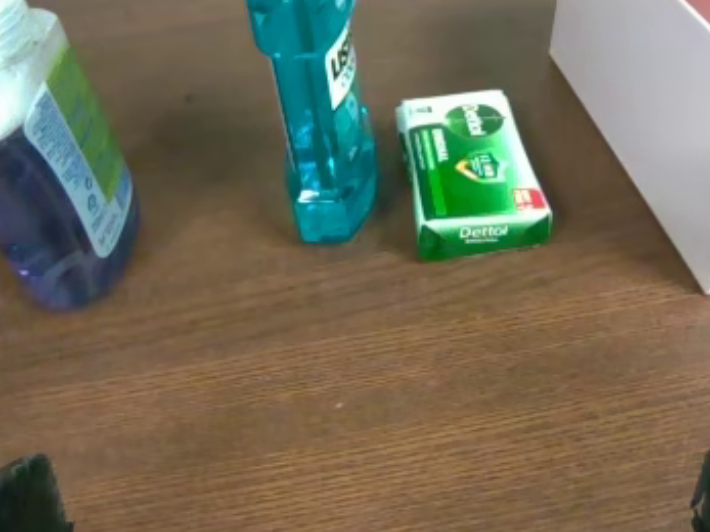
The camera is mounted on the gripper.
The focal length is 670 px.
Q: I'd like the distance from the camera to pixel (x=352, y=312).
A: 28.0 centimetres.
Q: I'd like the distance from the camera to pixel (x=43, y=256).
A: 27.3 centimetres.
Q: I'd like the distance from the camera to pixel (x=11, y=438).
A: 25.7 centimetres.
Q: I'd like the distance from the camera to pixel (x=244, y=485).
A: 23.5 centimetres.
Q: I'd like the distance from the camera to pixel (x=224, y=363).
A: 26.9 centimetres.
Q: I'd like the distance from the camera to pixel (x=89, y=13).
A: 47.5 centimetres.
